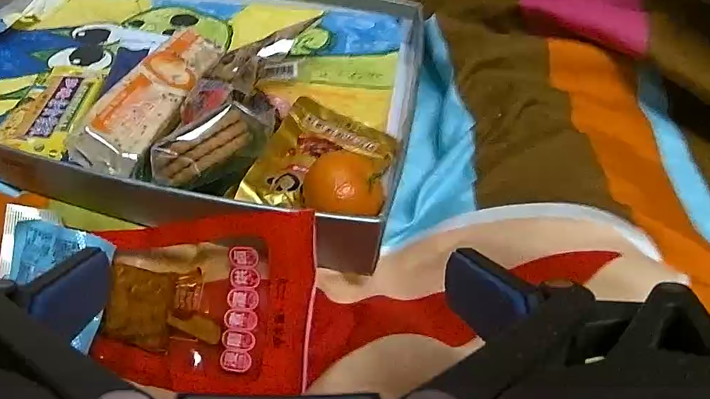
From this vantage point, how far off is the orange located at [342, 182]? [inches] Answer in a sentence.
The range from the camera to the orange located at [342, 182] is 8.4 inches.
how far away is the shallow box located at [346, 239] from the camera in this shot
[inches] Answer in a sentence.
The shallow box located at [346, 239] is at a depth of 8.3 inches.
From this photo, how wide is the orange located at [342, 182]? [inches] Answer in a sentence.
The span of the orange located at [342, 182] from edge to edge is 1.3 inches.
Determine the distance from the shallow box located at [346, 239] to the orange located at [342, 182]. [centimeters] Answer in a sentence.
From the shallow box located at [346, 239] to the orange located at [342, 182] it is 2.4 centimeters.
